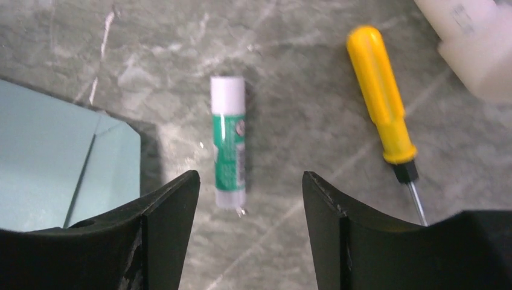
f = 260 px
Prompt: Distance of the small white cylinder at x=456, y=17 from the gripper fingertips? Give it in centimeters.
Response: 13.3 centimeters

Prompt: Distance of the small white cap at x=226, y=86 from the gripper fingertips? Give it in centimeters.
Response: 5.3 centimeters

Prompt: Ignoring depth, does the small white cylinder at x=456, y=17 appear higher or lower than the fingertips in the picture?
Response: higher

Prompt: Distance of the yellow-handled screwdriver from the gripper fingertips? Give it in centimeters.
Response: 9.8 centimeters

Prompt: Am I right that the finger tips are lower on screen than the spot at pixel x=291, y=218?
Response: no

